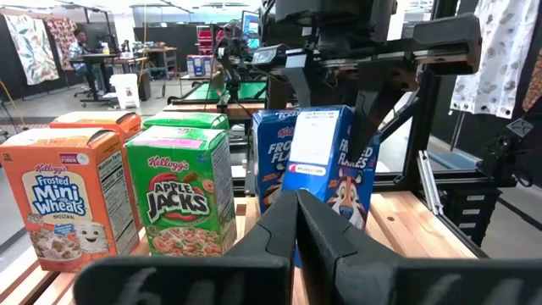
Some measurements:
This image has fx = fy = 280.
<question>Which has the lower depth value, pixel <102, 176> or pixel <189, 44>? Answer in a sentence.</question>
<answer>Pixel <102, 176> is nearer the lens.</answer>
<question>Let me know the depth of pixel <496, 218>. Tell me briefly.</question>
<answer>Estimated at 2.0 m.</answer>
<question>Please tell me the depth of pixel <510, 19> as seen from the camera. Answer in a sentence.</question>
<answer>That's 2.6 m.</answer>
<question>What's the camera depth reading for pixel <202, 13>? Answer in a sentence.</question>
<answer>I'd say 5.3 m.</answer>
